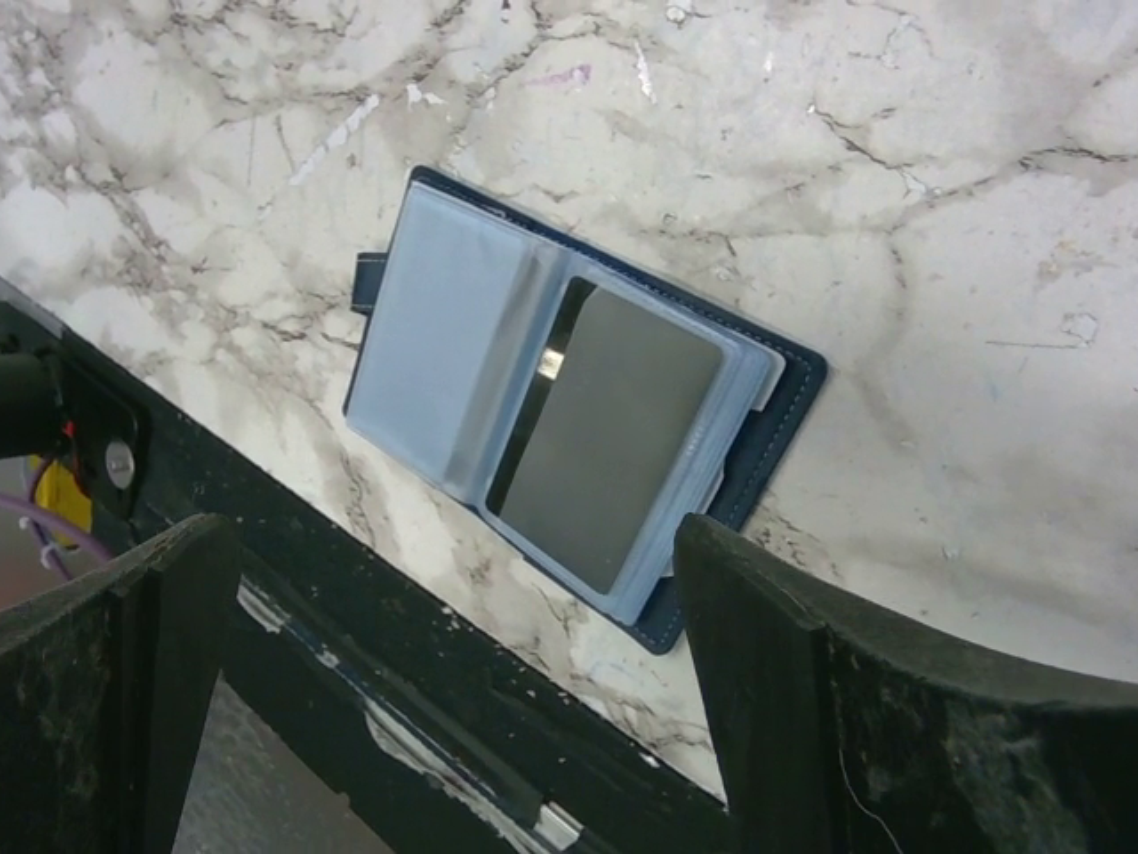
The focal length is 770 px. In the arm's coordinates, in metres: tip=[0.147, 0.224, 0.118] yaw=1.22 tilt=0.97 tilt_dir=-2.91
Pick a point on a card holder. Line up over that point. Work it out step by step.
Card holder: at (445, 381)
Going straight down, the gripper lands at: (666, 466)
Gap right in the picture ~ -0.081 m
Gap up in the picture ~ 0.023 m
Picture right, in the arm's axes = (cos(yaw), sin(yaw)) = (cos(1.22), sin(1.22)) = (0.344, 0.939)
Picture up, in the arm's axes = (-sin(yaw), cos(yaw)) = (-0.939, 0.344)
Move = gap right * picture right + gap up * picture up = -0.081 * (0.344, 0.939) + 0.023 * (-0.939, 0.344) = (-0.049, -0.068) m
Goal = tip + move = (0.147, 0.224) + (-0.049, -0.068) = (0.098, 0.156) m
Length of the move = sqrt((-0.049)**2 + (-0.068)**2) = 0.084 m
Lined up before the move (within 0.02 m)? 0.084 >= 0.02, so no
